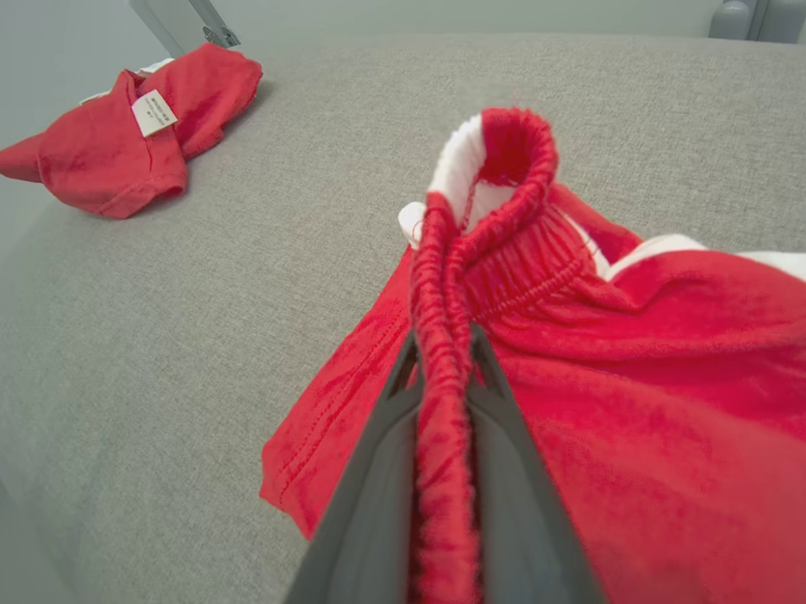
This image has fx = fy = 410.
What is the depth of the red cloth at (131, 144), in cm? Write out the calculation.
Actual size ≈ 19.1 cm
Edge pixels: (53, 193), (259, 65)
Size in the image = √((259 - 53)² + (193 - 65)²) = 243 px
Distance = focal length × actual size / size in the image = 410 × 19.1 / 243 = 32.2 cm
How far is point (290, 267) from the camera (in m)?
0.24
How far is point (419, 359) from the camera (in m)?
0.08
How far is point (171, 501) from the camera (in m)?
0.20
